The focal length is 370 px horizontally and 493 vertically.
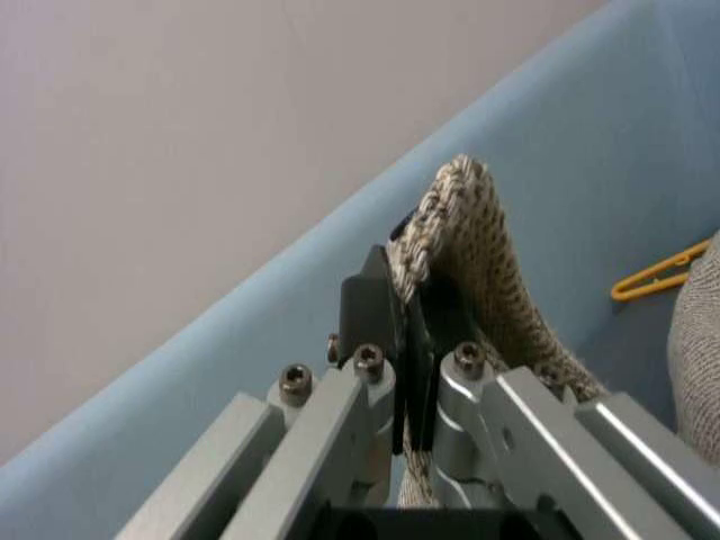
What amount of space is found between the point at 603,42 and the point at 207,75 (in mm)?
696

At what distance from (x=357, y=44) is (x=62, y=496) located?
2.301ft

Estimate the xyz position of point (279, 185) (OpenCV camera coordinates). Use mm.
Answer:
(-138, -119, 659)

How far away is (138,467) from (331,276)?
13.10 inches

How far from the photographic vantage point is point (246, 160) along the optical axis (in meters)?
0.644

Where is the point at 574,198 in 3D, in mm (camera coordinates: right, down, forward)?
(377, -96, 624)

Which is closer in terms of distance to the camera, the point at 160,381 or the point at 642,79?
the point at 160,381

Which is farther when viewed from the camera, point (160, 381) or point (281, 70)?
point (281, 70)

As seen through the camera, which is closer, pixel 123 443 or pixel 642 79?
pixel 123 443

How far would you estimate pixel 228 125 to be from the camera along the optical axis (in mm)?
634

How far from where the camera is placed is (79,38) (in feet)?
1.884

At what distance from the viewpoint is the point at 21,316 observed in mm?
574

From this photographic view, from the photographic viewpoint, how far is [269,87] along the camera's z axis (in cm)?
64.7

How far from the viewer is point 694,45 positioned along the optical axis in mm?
632

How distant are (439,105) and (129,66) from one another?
552 millimetres

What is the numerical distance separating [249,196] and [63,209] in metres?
0.288

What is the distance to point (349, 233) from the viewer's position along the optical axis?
1.850 feet

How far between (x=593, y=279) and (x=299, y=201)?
531 mm

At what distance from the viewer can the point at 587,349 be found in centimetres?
61.6

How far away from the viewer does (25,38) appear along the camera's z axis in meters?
0.558

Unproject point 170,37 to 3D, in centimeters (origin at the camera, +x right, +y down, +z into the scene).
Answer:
(-31.0, -29.5, 60.5)
